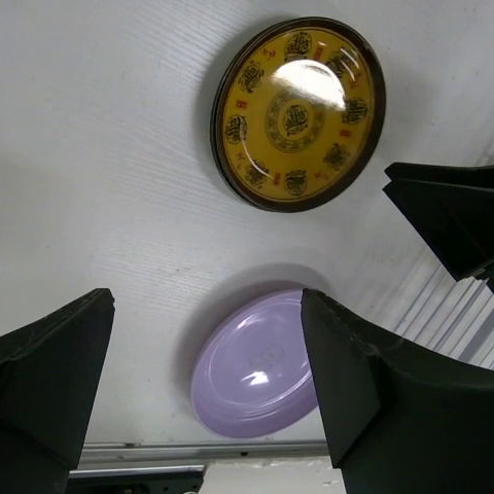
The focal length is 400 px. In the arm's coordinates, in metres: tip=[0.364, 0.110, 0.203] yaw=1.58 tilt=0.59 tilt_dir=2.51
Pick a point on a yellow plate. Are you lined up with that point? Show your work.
Yellow plate: pixel (301, 100)
Where the gripper would land: (122, 180)
Gap right in the picture ≈ 0.148 m
Gap up in the picture ≈ 0.053 m
Picture right, in the arm's axes = (cos(yaw), sin(yaw)) = (cos(1.58), sin(1.58)) = (-0.009, 1.000)
Picture up, in the arm's axes = (-sin(yaw), cos(yaw)) = (-1.000, -0.009)
Move = gap right · picture right + gap up · picture up = 0.148 · (-0.009, 1.000) + 0.053 · (-1.000, -0.009) = (-0.054, 0.148) m
Target = tip + move = (0.364, 0.110) + (-0.054, 0.148) = (0.310, 0.258) m
Distance to move = √((-0.054)² + 0.148²) = 0.158 m
Lined up (within 0.02 m)? 0.158 ≥ 0.02, so no
